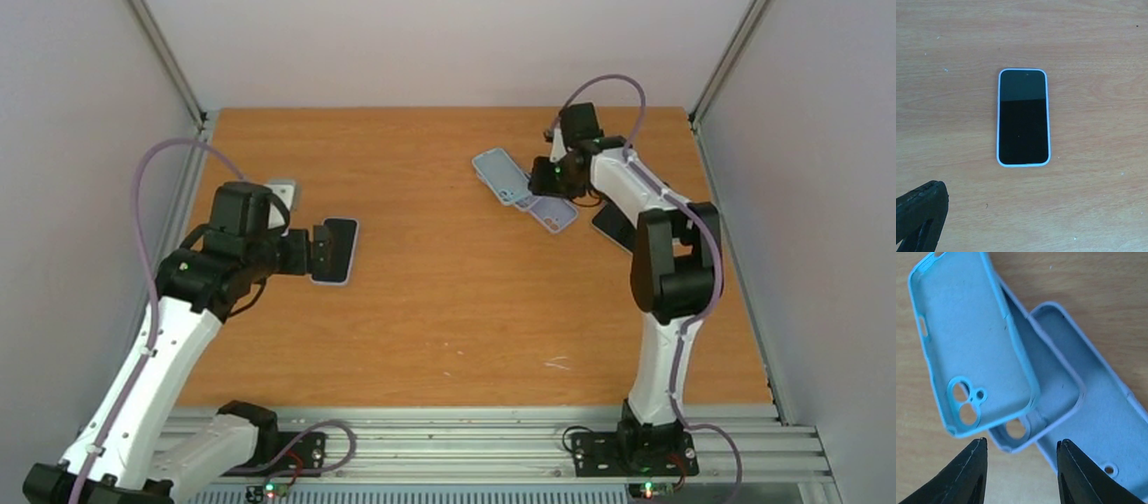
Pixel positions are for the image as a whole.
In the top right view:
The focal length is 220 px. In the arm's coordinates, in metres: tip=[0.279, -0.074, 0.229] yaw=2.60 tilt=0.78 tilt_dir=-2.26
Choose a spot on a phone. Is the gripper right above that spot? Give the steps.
Phone: pixel (1024, 118)
Spot straight below the gripper: (1026, 190)
Gap right in the picture ≈ -0.007 m
Gap up in the picture ≈ 0.101 m
Picture right, in the arm's axes = (cos(yaw), sin(yaw)) = (cos(2.60), sin(2.60)) = (-0.857, 0.516)
Picture up, in the arm's axes = (-sin(yaw), cos(yaw)) = (-0.516, -0.857)
Move = gap right * picture right + gap up * picture up = -0.007 * (-0.857, 0.516) + 0.101 * (-0.516, -0.857) = (-0.046, -0.090) m
Goal = tip + move = (0.279, -0.074) + (-0.046, -0.090) = (0.233, -0.164) m
Distance to move = sqrt((-0.046)^2 + (-0.090)^2) = 0.101 m
Lined up (within 0.02 m)? 0.101 >= 0.02, so no
